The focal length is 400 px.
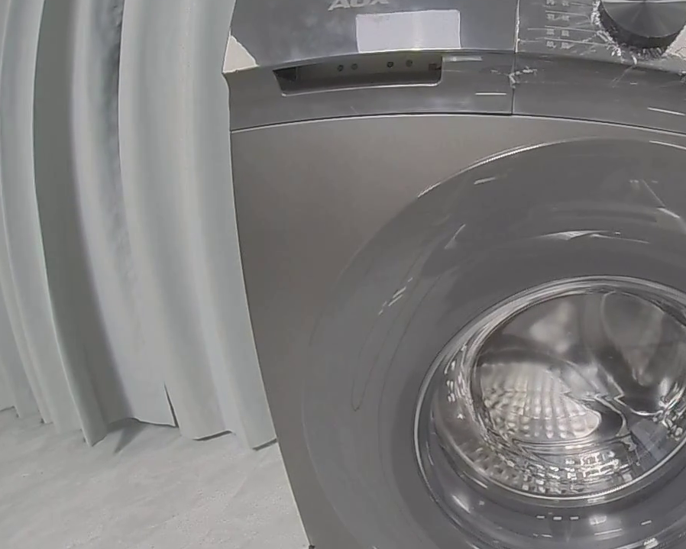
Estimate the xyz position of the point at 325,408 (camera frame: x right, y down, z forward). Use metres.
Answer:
(-0.017, 0.104, 0.311)

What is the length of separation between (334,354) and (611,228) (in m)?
0.207

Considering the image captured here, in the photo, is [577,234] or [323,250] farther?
[323,250]

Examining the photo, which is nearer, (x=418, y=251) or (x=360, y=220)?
(x=418, y=251)

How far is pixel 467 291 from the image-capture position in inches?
10.07

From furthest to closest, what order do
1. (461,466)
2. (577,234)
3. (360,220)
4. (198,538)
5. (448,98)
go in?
1. (198,538)
2. (461,466)
3. (360,220)
4. (448,98)
5. (577,234)

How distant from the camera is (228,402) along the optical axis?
107.0 centimetres

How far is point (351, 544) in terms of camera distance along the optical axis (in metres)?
0.388

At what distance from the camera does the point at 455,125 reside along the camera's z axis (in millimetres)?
254

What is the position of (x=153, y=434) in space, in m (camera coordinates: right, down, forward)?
(-0.625, 0.462, 1.219)

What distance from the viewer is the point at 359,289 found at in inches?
10.79

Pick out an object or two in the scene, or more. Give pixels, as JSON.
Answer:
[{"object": "door", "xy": [590, 411]}]

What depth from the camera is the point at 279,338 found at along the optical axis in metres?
0.351

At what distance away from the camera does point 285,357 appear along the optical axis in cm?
35.4

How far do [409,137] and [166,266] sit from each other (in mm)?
919

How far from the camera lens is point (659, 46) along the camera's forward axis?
0.184 meters

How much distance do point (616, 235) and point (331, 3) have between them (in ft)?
0.818

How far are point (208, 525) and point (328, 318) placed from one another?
2.611 ft
